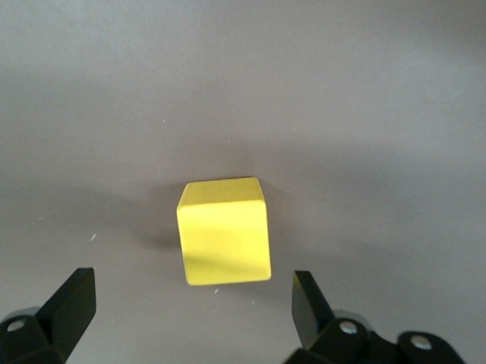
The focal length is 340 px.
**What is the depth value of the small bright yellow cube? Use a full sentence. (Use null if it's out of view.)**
The distance between the lens and the small bright yellow cube is 0.189 m.

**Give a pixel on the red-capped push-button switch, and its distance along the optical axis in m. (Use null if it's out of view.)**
null

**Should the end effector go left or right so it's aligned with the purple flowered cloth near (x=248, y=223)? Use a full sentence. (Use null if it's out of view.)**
null

